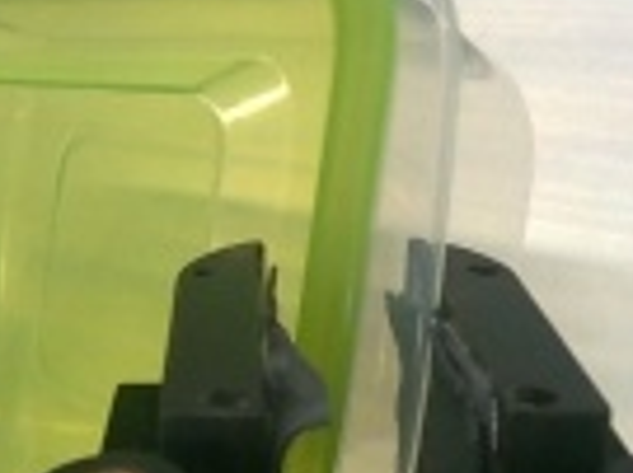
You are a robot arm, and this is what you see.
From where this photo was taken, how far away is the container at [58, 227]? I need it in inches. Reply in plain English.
The container at [58, 227] sits about 6.9 inches away.

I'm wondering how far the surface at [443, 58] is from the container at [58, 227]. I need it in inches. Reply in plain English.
Best guess: 3.9 inches.

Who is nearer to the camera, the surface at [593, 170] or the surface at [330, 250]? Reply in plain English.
The surface at [330, 250] sits closer.

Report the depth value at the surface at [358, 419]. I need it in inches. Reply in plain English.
Depth: 3.6 inches.

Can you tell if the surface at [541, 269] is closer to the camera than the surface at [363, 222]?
No.

